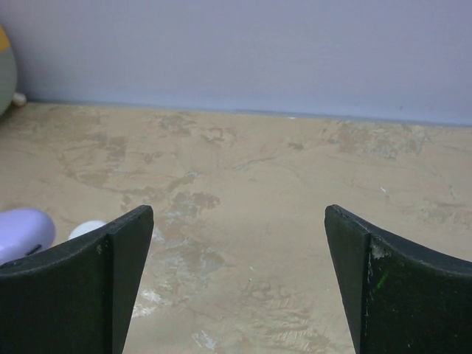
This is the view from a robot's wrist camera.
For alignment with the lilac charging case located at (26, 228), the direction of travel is left.
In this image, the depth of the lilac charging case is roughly 16 cm.
